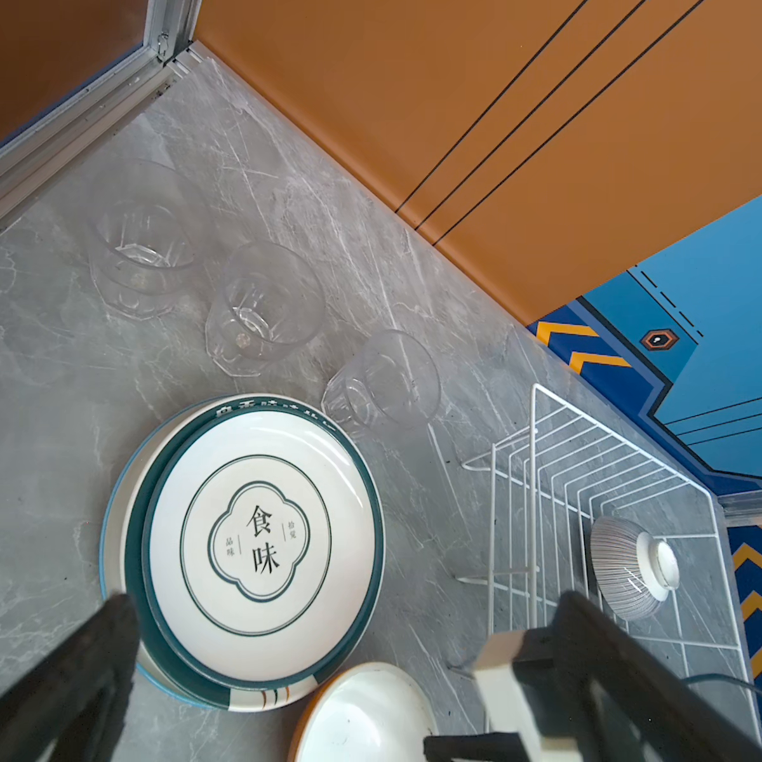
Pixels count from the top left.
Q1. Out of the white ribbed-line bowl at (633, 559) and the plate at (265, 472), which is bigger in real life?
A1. The plate

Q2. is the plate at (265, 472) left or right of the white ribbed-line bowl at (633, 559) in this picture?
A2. Left

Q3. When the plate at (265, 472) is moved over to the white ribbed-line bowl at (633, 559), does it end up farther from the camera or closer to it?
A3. Farther

